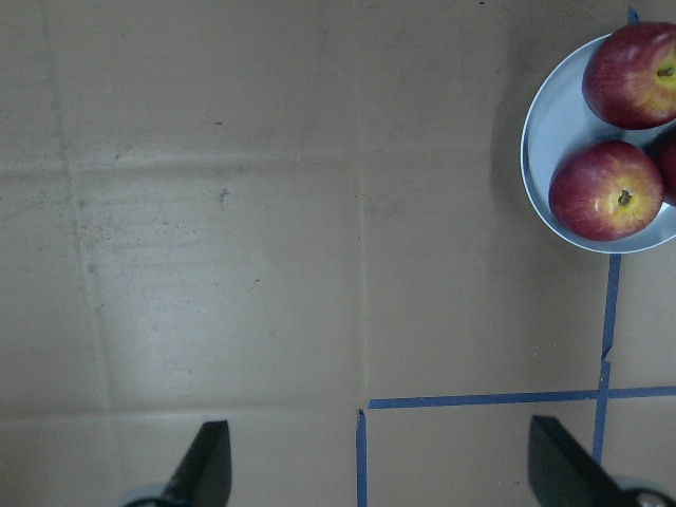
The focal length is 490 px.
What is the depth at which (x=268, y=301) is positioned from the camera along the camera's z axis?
45.2cm

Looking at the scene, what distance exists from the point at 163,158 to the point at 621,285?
43.0 cm

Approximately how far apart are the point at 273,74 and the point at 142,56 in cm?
10.9

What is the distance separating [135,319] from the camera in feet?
1.487

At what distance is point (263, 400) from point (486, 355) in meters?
0.218

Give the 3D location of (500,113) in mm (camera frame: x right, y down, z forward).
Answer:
(138, -121, 420)

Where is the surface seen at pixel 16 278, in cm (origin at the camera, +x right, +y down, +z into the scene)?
(-29.3, 2.1, 44.3)

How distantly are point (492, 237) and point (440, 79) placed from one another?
0.145m

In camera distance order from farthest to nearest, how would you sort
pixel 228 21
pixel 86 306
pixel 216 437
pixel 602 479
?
pixel 86 306, pixel 228 21, pixel 216 437, pixel 602 479

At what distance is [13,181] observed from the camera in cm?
42.5

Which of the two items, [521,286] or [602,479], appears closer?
[602,479]

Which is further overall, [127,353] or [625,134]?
[127,353]

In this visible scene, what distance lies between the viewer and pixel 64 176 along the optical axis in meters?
0.425

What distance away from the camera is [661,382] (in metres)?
0.477

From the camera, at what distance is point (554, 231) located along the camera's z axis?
44.3 cm

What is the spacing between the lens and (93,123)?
415mm

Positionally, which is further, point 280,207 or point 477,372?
point 477,372

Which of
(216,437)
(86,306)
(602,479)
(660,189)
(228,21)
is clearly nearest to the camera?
(602,479)

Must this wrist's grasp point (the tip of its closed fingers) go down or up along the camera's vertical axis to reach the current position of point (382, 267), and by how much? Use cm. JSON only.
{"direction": "up", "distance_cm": 4.6}

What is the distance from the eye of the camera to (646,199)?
1.187 feet

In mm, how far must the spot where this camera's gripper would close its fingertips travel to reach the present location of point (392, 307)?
297

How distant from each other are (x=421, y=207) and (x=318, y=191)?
9.3 cm

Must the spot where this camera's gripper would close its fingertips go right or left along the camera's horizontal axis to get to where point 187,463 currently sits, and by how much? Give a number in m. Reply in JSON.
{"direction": "left", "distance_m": 0.049}

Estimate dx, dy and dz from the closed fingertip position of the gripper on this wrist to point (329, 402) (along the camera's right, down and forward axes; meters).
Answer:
(-0.022, 0.085, 0.314)

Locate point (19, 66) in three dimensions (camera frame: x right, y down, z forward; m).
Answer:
(-0.266, -0.157, 0.405)

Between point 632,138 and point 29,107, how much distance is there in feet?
1.668

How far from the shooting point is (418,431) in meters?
0.483
